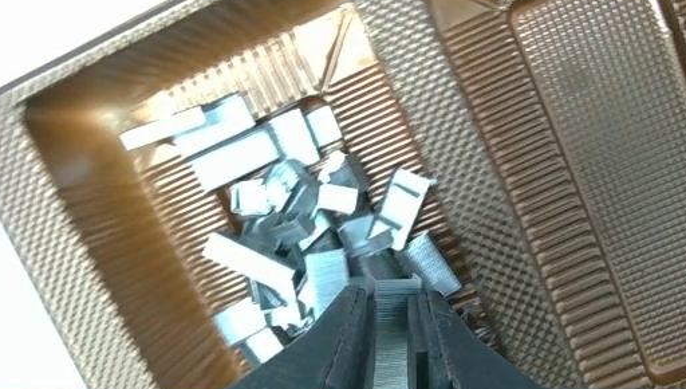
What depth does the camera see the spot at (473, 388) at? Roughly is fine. Approximately 8cm.
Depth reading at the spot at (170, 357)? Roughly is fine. It's 18cm away.
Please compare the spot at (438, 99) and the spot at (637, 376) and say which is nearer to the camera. Closer: the spot at (438, 99)
